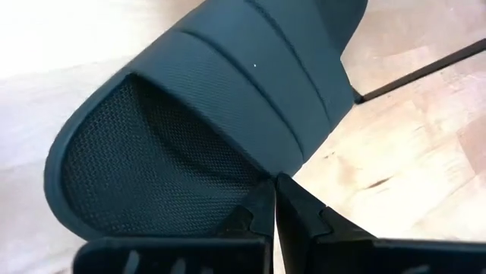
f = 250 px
Input: I want to know the distance between the gripper fingertips and the black slide located at column 205, row 114.
Output: The fingertips are 4 centimeters from the black slide located at column 205, row 114.
